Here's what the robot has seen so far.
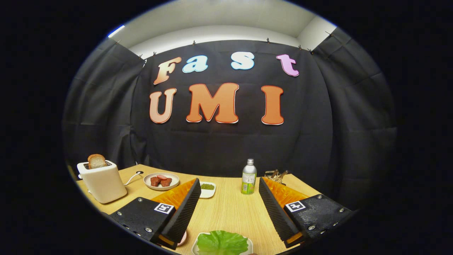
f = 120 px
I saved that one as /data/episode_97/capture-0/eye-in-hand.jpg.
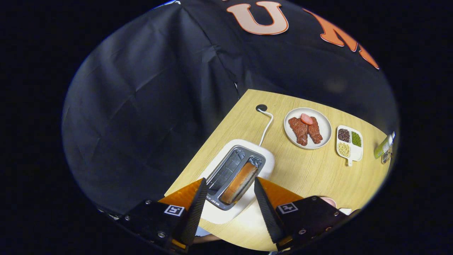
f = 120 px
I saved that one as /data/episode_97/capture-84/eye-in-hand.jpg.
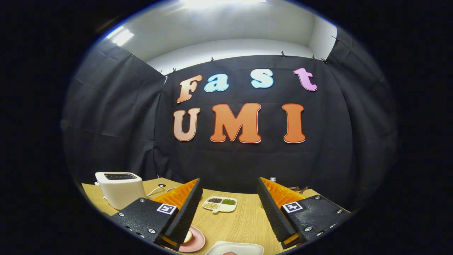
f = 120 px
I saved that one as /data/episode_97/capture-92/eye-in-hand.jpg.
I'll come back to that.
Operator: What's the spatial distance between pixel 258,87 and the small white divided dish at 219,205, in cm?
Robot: 94.4 cm.
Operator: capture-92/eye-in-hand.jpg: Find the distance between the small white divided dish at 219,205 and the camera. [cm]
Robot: 44.8 cm.
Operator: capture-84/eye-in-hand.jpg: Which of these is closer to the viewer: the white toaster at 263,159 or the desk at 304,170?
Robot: The white toaster.
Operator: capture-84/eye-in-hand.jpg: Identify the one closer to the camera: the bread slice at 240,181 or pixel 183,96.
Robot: The bread slice at 240,181.
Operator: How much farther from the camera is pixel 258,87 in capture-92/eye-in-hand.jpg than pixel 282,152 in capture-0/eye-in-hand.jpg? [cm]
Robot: 12.2 cm.
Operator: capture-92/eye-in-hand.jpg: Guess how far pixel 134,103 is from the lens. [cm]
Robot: 84.1 cm.
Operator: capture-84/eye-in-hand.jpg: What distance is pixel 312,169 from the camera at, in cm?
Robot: 29.3 cm.
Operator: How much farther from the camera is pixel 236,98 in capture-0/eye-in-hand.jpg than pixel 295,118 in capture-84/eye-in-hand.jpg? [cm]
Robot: 35.4 cm.
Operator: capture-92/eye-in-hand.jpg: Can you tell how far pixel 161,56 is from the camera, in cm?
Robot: 156.4 cm.
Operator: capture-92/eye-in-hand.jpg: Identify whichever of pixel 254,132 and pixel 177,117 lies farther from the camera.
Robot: Pixel 177,117.
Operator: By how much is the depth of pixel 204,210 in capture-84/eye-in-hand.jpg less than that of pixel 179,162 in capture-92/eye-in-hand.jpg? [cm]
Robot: 75.1 cm.
